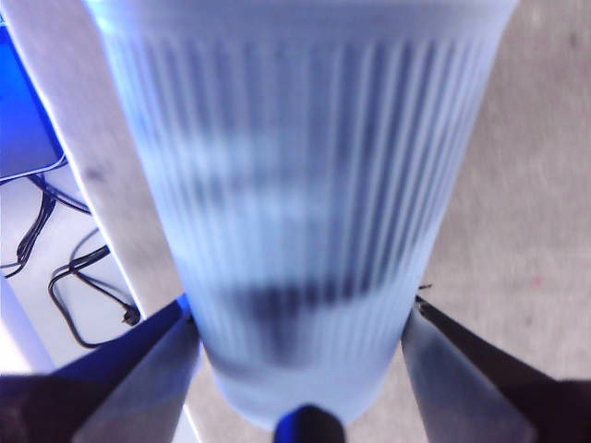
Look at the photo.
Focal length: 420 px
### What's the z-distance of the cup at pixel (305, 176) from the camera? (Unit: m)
about 0.07 metres

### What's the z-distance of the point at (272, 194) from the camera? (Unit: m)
about 0.07 metres

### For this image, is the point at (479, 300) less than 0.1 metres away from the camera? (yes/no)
no

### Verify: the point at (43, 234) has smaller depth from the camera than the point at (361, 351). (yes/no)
no

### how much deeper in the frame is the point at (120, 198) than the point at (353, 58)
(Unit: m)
about 0.12 metres

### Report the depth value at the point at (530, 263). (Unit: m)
about 0.29 metres

